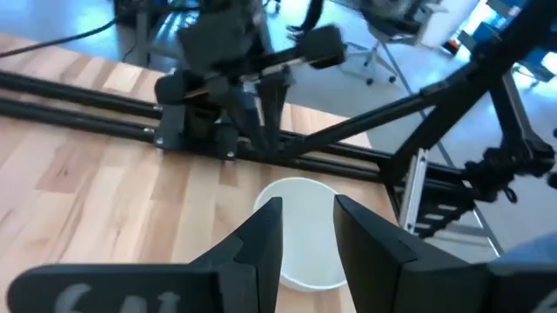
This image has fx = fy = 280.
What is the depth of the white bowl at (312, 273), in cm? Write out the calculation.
Actual span ≈ 14.5 cm
Edges: (291, 177), (305, 290)
Apparent span = sqrt((305 - 291)^2 + (290 - 177)^2) = 114 px
Distance from the camera = focal length * actual span / apparent span = 280 * 14.5 / 114 = 35.6 cm
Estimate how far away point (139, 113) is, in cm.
46.5
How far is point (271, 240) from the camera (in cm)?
7.2
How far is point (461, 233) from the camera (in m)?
1.83
